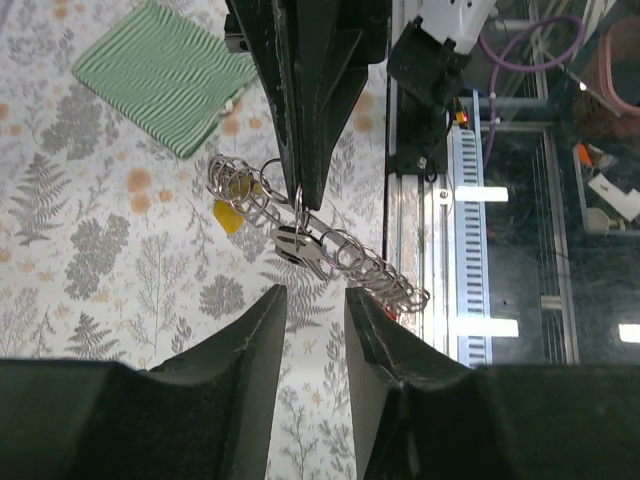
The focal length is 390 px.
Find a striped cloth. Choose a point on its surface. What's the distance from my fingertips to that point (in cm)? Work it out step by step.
Where the fingertips would meet: at (312, 293), depth ≈ 14.9 cm
Striped cloth: at (170, 75), depth ≈ 62.5 cm
Ahead = object depth − fingertip depth = 62.5 − 14.9 = 47.6 cm
Right of the fingertips ≈ -24.2 cm
Down from the fingertips ≈ -29.3 cm
Distance = √(ahead² + right² + down²) = √(47.6² + (-24.2)² + (-29.3)²) = 60.9 cm
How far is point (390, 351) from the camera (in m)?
0.083
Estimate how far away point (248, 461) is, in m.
0.072
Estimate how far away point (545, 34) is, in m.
0.602
